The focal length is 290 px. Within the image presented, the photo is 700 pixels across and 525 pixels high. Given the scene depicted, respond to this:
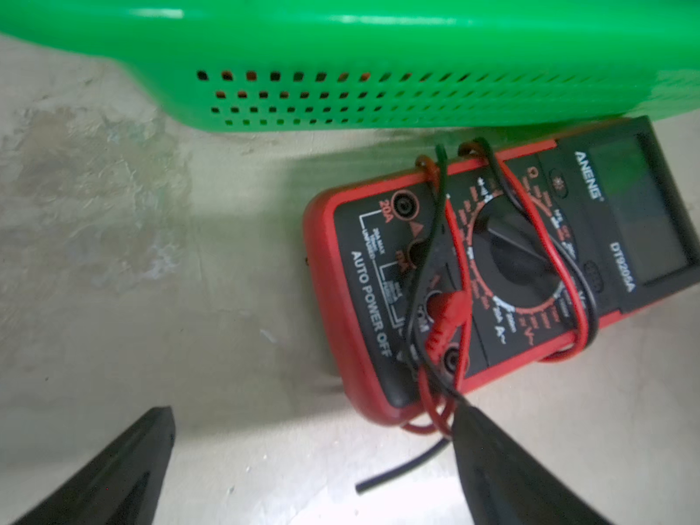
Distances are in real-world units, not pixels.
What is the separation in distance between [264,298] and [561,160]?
14.2cm

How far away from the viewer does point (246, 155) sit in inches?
5.34

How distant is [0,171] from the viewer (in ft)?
0.35

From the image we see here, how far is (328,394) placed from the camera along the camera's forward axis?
132 mm

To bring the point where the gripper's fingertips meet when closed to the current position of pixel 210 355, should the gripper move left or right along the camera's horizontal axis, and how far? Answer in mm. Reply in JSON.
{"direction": "left", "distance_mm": 48}

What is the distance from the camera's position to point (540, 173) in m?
0.13

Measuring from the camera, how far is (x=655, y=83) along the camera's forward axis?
0.427 ft

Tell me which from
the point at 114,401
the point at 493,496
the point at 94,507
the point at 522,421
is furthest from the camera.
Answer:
the point at 522,421

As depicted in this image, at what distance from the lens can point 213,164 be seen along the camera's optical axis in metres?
0.13

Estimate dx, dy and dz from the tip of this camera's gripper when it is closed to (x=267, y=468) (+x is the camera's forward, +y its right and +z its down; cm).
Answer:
(2.6, -2.3, 3.3)

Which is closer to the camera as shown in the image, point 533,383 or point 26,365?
point 26,365

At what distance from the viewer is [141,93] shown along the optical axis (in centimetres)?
12.6

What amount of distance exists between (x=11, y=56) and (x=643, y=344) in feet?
1.13

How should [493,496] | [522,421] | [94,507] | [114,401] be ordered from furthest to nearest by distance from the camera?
1. [522,421]
2. [114,401]
3. [493,496]
4. [94,507]

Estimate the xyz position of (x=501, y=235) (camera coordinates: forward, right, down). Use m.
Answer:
(0.119, 0.056, -0.010)

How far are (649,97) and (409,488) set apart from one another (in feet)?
0.65

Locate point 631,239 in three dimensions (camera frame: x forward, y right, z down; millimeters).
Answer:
(144, 121, -10)

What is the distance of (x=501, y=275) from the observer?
0.12 meters

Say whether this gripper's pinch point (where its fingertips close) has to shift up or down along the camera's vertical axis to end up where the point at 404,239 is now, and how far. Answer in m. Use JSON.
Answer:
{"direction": "up", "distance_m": 0.056}

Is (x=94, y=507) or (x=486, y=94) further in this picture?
(x=486, y=94)

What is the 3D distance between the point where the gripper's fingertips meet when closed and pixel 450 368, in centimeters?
4.7

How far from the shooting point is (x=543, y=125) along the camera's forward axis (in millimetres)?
178

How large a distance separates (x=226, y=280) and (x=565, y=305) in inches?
5.45

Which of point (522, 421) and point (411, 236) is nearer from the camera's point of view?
point (411, 236)

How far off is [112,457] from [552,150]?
0.18m

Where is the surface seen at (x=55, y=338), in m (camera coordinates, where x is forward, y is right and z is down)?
(0.105, -0.119, 0.029)

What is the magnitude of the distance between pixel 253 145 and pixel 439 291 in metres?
0.10
